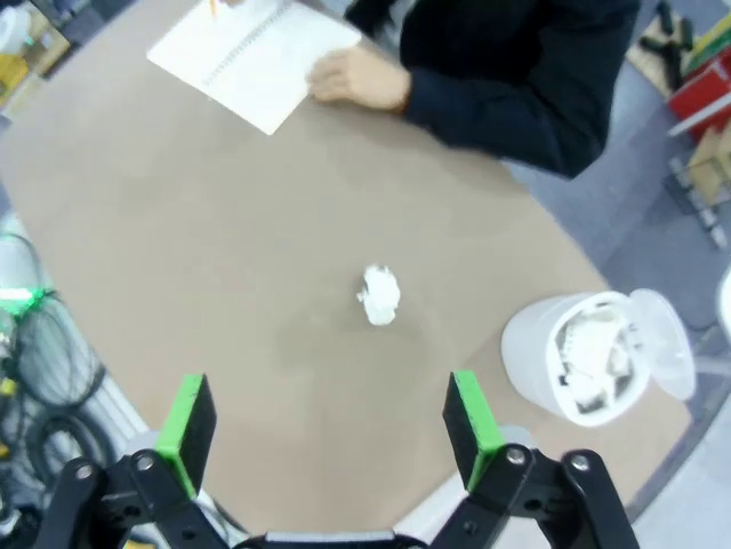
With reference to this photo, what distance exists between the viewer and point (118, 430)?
62.1cm

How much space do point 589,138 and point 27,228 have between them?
32.60 inches

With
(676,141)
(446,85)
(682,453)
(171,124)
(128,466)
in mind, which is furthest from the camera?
(676,141)

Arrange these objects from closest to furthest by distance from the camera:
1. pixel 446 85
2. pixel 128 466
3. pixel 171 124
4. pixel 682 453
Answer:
pixel 128 466 → pixel 446 85 → pixel 171 124 → pixel 682 453

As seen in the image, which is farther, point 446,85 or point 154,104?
point 154,104

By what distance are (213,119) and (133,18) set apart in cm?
30.5

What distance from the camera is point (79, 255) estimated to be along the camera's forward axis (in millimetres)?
499

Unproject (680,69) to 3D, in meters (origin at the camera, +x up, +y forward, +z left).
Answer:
(1.088, 1.449, -1.584)

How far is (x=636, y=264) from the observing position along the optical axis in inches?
57.67

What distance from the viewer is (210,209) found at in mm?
512

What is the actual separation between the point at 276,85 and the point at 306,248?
24.1 cm

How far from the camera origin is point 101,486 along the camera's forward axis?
75mm

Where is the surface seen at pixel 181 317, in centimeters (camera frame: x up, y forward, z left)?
(-4.2, 49.9, 23.9)

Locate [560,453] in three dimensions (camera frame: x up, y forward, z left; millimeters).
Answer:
(-234, 501, -269)

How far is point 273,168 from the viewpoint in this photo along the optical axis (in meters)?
0.519

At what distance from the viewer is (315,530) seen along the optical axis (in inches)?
18.98

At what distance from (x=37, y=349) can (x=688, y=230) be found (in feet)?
7.631

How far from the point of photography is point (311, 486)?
488mm

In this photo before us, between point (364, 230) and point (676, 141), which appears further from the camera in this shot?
point (676, 141)

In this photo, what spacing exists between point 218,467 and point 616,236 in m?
1.616

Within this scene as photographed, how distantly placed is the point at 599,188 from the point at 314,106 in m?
1.402

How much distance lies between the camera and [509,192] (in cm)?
52.8

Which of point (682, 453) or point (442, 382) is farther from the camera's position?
point (682, 453)
